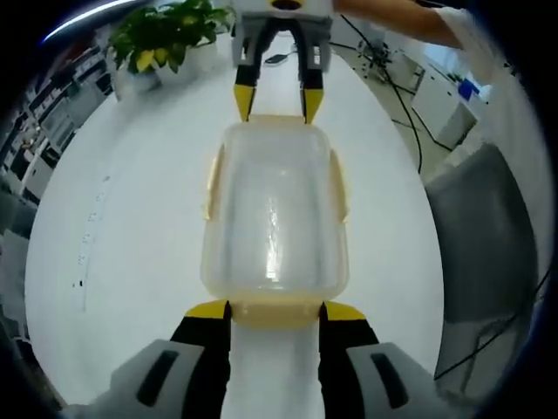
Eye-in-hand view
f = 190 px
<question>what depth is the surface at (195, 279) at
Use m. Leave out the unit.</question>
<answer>0.181</answer>
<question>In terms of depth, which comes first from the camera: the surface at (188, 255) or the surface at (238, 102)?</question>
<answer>surface at (238, 102)</answer>
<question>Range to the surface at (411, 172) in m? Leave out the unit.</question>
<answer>0.254</answer>
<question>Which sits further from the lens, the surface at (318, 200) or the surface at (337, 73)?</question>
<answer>surface at (337, 73)</answer>
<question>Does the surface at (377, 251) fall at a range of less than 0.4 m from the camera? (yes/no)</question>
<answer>yes</answer>
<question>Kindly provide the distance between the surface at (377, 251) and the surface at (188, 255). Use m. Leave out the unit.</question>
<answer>0.224</answer>
